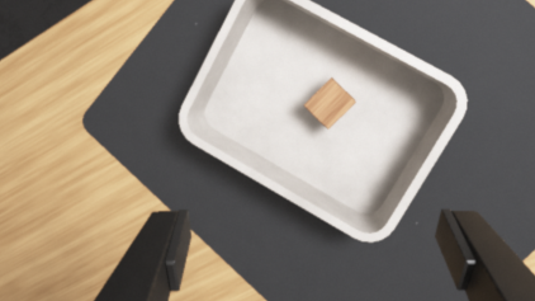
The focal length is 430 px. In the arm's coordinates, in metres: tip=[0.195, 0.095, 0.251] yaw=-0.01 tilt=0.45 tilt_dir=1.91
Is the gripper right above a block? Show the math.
Block: at (330, 103)
Going straight down, the gripper lands at: (337, 109)
Offset right in the picture ≈ -0.007 m
Offset up in the picture ≈ 0.005 m
Picture right, in the arm's axes = (cos(yaw), sin(yaw)) = (cos(-0.01), sin(-0.01)) = (1.000, -0.010)
Picture up, in the arm's axes = (-sin(yaw), cos(yaw)) = (0.010, 1.000)
Move = offset right * picture right + offset up * picture up = -0.007 * (1.000, -0.010) + 0.005 * (0.010, 1.000) = (-0.007, 0.005) m
Goal = tip + move = (0.195, 0.095) + (-0.007, 0.005) = (0.188, 0.100) m
Length of the move = sqrt((-0.007)^2 + 0.005^2) = 0.009 m
Lined up (within 0.02 m)? 0.009 < 0.02, so yes
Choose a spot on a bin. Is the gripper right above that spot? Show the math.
Bin: at (289, 142)
Going straight down, the gripper lands at: (337, 109)
Offset right in the picture ≈ -0.049 m
Offset up in the picture ≈ -0.038 m
Picture right, in the arm's axes = (cos(yaw), sin(yaw)) = (cos(-0.01), sin(-0.01)) = (1.000, -0.010)
Picture up, in the arm's axes = (-sin(yaw), cos(yaw)) = (0.010, 1.000)
Move = offset right * picture right + offset up * picture up = -0.049 * (1.000, -0.010) + (-0.038) * (0.010, 1.000) = (-0.049, -0.038) m
Goal = tip + move = (0.195, 0.095) + (-0.049, -0.038) = (0.146, 0.057) m
Length of the move = sqrt((-0.049)^2 + (-0.038)^2) = 0.062 m
Lined up (within 0.02 m)? 0.062 >= 0.02, so no
